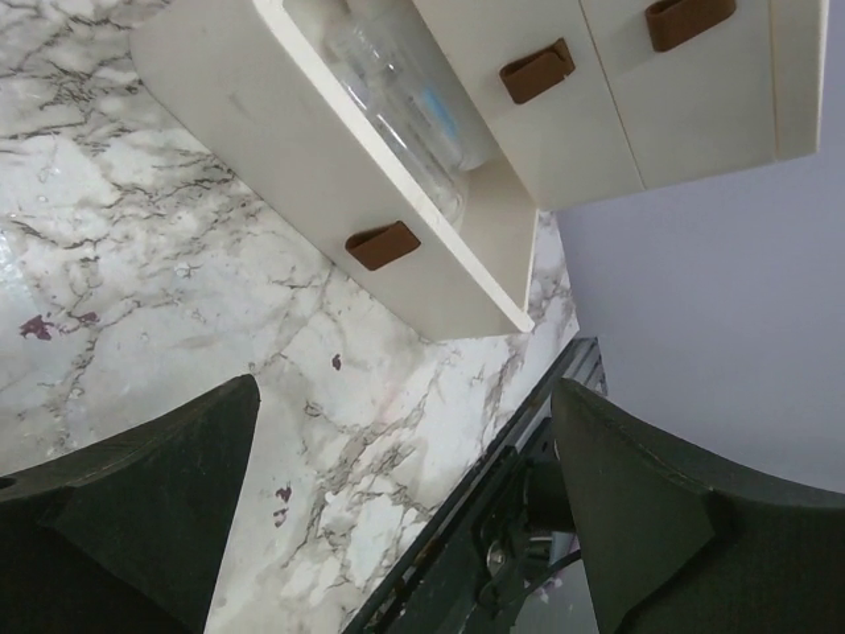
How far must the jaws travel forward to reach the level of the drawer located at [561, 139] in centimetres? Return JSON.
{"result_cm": 21.7}
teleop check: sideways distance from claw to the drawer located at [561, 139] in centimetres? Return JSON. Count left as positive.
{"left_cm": -9.2}
